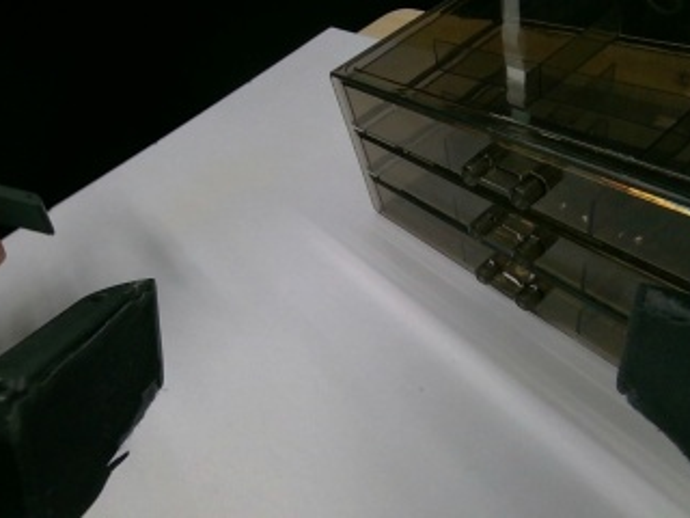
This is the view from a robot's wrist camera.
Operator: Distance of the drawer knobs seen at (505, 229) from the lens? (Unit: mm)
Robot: I'd say 216 mm.
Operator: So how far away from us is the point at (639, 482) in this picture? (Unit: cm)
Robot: It's roughly 18.1 cm from the lens.
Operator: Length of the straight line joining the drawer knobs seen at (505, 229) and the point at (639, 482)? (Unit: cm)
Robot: That's roughly 11.3 cm.
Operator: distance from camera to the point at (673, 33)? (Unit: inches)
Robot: 9.2 in.
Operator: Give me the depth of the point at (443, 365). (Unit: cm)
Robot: Roughly 23.8 cm.
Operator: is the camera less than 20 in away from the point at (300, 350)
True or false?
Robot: true
